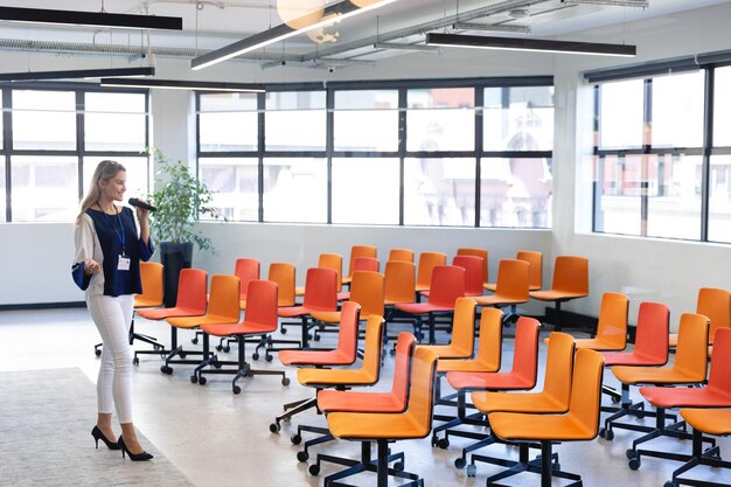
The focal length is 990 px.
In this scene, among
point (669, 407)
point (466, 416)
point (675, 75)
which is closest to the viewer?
point (669, 407)

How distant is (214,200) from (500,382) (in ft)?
27.9

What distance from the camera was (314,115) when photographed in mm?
13781

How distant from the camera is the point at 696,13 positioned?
10078 mm

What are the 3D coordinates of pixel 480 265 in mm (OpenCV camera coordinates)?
(1300, 251, 11141)

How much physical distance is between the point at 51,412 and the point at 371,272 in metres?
3.25

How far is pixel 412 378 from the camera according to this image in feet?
18.4

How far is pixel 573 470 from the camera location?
620cm

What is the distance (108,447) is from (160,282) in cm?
383

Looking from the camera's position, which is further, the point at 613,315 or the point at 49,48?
the point at 49,48

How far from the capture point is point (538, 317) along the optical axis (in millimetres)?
12469

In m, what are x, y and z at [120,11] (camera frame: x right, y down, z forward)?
(-2.67, -2.53, 10.74)

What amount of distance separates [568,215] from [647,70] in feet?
6.73

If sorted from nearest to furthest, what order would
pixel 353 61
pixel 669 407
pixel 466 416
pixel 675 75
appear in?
pixel 669 407, pixel 466 416, pixel 675 75, pixel 353 61

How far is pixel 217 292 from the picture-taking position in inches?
364

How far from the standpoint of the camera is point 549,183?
12.5 metres

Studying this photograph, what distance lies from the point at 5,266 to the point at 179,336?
350cm

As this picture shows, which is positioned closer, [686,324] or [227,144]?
[686,324]

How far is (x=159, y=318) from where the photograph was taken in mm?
9203

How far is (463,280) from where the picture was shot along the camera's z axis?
10.1 m

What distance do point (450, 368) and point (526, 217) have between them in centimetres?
621

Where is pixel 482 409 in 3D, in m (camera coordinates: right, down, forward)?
(0.69, 0.97, 5.78)

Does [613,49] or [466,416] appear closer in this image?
[466,416]
